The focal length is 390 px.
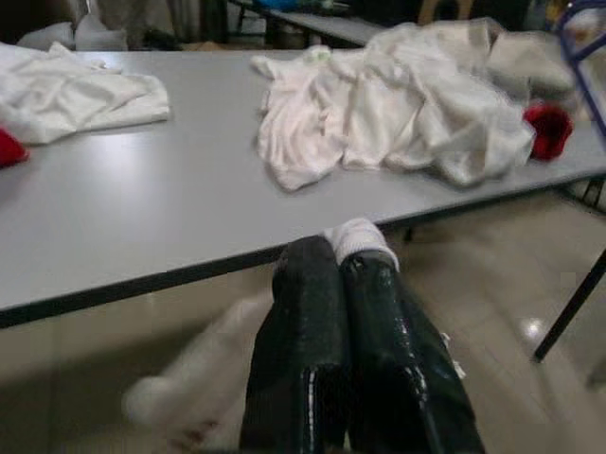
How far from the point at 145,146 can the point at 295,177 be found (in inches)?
7.33

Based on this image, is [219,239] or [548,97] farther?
[548,97]

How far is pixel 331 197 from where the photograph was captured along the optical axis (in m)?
0.385

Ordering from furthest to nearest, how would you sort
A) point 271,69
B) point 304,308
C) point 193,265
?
point 271,69
point 193,265
point 304,308

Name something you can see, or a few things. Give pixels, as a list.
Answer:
- long grey worktop (142, 218)

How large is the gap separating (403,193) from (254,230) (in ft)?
0.552

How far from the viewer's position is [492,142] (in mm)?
399

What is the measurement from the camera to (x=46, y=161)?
385 millimetres

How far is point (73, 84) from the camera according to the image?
0.500 metres

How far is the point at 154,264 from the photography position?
286 millimetres

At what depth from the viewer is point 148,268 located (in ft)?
0.926

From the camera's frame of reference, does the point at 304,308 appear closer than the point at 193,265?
Yes

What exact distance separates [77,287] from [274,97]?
1.267 ft

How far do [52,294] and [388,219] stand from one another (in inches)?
10.70

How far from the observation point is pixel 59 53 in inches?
26.26

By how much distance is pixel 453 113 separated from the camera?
1.386ft

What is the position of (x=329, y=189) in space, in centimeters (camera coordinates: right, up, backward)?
(2.3, 4.1, -39.6)

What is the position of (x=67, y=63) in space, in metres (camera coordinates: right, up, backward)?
(-0.369, 0.258, -0.596)
